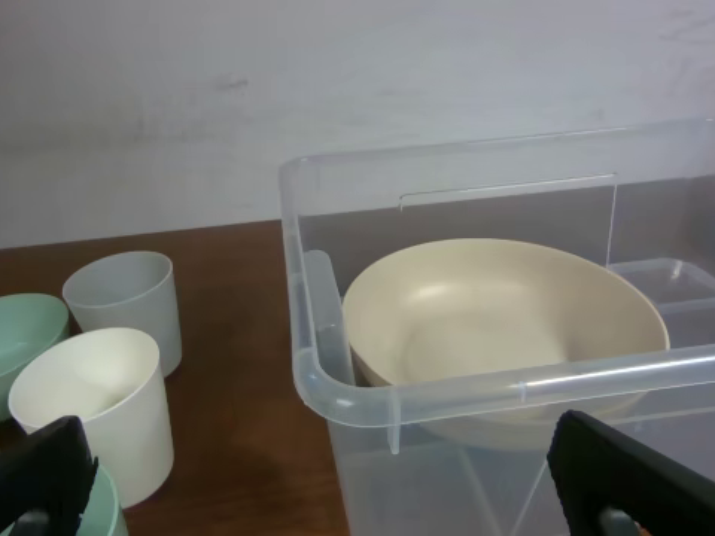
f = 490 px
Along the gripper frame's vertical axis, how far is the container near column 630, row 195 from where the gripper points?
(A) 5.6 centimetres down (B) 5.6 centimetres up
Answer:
A
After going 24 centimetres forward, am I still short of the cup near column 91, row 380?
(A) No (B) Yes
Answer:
A
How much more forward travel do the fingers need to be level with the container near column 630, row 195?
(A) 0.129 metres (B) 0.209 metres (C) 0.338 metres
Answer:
C
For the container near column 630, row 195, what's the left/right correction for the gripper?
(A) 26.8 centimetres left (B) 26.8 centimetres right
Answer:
B
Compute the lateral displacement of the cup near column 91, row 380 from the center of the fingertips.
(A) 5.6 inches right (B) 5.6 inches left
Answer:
B
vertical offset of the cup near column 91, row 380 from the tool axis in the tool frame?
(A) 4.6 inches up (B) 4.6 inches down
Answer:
B
